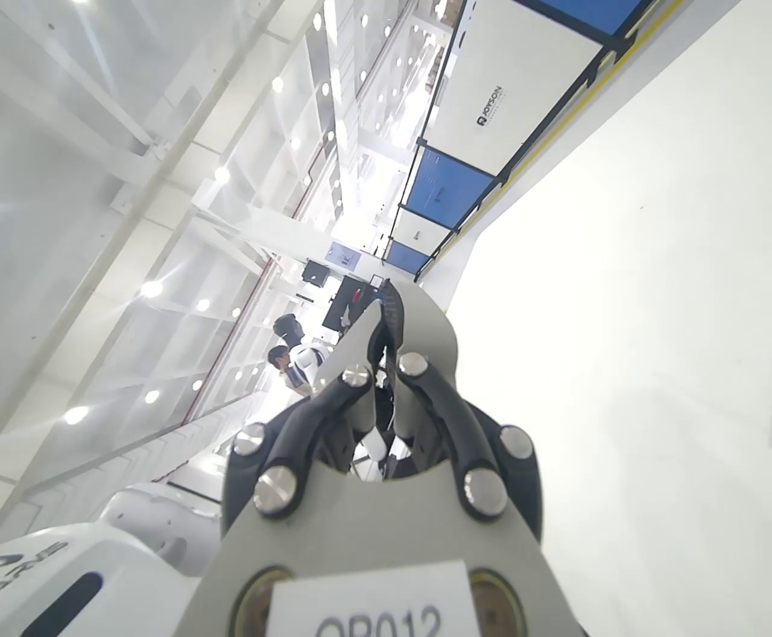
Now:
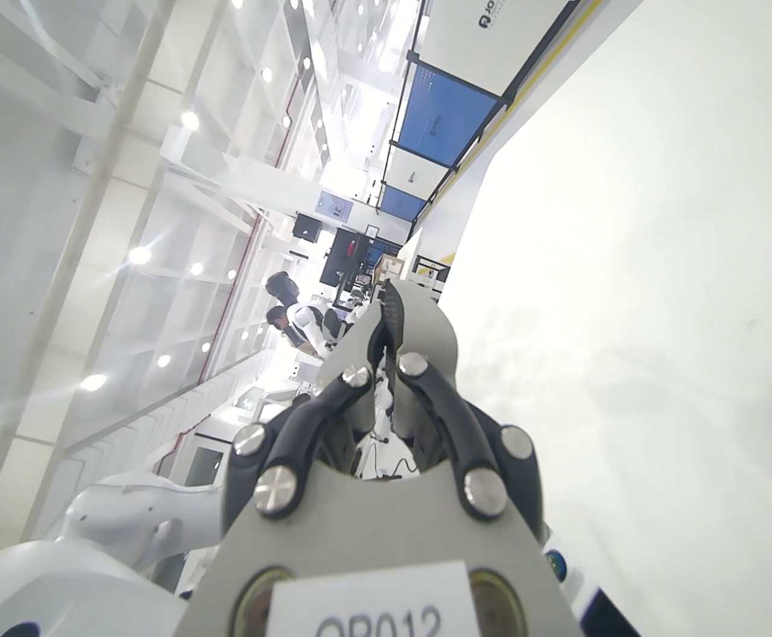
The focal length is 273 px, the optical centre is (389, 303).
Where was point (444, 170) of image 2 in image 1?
[446, 231]
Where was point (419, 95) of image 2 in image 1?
[426, 170]
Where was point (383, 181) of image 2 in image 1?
[391, 236]
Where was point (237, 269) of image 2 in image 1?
[242, 308]
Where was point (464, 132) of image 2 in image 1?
[464, 201]
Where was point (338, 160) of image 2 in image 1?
[350, 215]
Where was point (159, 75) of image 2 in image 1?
[203, 138]
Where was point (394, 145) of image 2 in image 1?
[402, 208]
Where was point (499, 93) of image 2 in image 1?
[495, 173]
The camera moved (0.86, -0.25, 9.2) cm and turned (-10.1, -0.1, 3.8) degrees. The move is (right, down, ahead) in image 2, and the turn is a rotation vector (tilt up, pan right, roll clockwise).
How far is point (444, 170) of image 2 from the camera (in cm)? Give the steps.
Match in image 1: (446, 231)
Lens distortion: small
Without the rotation = (446, 231) rotated by (10.1, 0.1, -3.8) degrees = (443, 172)
Shift in y = 172 - 170 = 2 px, too small to triangulate
Estimated depth ≈ 396.0 cm
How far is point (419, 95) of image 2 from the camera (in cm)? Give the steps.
Match in image 1: (426, 170)
Lens distortion: small
Without the rotation = (426, 170) rotated by (10.1, 0.1, -3.8) degrees = (419, 102)
Shift in y = 102 - 95 = 7 px, too small to triangulate
Estimated depth ≈ 289.9 cm
